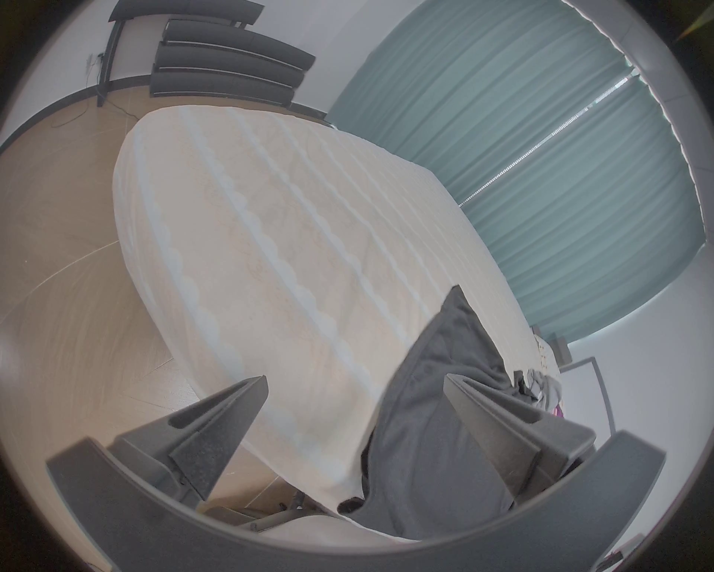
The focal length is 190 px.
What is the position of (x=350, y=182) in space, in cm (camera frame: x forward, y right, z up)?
(31.0, -1.1, 17.9)

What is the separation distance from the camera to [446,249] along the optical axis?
465 millimetres

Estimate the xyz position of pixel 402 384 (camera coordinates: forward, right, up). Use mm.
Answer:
(180, 47, -100)

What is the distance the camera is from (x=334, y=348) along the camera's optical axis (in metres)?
0.16

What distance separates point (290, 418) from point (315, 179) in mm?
281

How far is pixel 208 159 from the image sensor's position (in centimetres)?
15.5

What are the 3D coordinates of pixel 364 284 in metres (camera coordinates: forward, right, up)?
(0.217, 0.010, 0.002)

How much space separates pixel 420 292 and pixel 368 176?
26.6 cm

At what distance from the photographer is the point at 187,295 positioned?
108 millimetres

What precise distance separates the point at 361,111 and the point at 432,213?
5.768 feet

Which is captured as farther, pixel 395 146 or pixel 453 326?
pixel 395 146

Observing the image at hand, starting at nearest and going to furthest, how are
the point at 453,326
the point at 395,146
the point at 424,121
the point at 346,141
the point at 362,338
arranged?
the point at 362,338, the point at 453,326, the point at 346,141, the point at 424,121, the point at 395,146

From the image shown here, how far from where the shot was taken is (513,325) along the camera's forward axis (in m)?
0.67

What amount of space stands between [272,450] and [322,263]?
16.6 cm

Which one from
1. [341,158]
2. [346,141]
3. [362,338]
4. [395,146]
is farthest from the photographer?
[395,146]

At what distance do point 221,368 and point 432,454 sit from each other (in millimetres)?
224

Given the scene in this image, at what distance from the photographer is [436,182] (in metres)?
1.05

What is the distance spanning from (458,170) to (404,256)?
153.7cm

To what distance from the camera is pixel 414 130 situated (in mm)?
1340

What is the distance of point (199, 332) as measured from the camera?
4.16 inches

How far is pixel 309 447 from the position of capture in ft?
0.38

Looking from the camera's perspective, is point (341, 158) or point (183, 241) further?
point (341, 158)
